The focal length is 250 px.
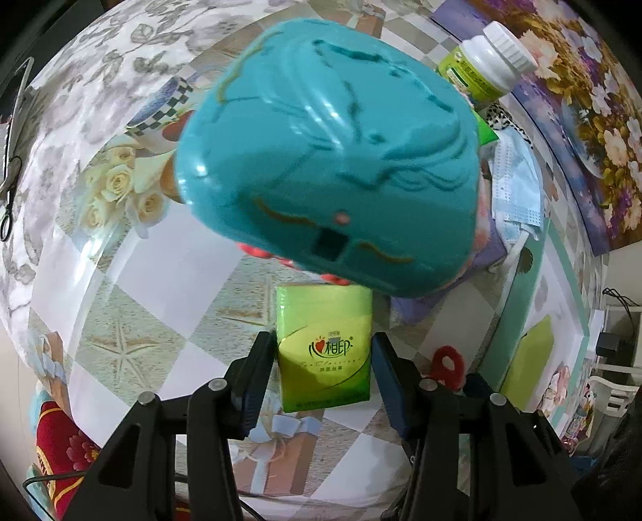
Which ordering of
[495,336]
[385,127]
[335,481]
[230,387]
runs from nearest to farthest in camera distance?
[385,127] → [230,387] → [335,481] → [495,336]

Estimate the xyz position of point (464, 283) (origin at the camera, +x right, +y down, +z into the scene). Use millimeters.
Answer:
(108, 6, 161)

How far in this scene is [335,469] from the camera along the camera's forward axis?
133mm

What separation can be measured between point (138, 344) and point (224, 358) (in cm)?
5.3

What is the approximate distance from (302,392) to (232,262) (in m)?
0.07

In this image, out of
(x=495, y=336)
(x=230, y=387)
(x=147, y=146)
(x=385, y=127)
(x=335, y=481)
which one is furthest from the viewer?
(x=495, y=336)

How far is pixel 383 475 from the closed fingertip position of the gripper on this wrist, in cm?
13.3

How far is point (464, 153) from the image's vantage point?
55 mm

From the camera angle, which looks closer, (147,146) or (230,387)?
(230,387)

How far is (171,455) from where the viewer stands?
54 millimetres

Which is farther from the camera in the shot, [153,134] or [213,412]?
[153,134]

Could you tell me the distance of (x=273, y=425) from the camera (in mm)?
126

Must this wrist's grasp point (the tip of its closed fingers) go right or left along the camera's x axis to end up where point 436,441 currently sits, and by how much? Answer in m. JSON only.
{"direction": "right", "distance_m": 0.032}

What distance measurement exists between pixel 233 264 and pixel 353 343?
0.238 ft

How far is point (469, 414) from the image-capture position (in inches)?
2.48

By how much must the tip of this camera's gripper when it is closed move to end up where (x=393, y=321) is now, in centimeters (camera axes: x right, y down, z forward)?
(4.5, -0.6, 1.5)

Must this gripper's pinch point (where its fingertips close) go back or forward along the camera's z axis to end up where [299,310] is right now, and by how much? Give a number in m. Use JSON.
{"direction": "back", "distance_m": 0.022}

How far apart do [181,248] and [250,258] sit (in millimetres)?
38

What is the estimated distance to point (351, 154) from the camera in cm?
4.5

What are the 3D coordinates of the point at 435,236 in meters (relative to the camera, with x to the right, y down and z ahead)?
(0.027, -0.009, 0.052)

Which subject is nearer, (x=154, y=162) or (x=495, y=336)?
(x=154, y=162)

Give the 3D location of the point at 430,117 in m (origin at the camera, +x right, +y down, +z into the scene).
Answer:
(0.029, -0.042, 0.050)

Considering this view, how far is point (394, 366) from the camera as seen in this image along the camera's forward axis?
0.09m

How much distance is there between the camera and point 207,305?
11.9 centimetres

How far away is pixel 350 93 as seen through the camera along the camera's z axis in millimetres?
45

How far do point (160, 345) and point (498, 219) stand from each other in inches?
8.84

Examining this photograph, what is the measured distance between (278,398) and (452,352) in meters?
0.12
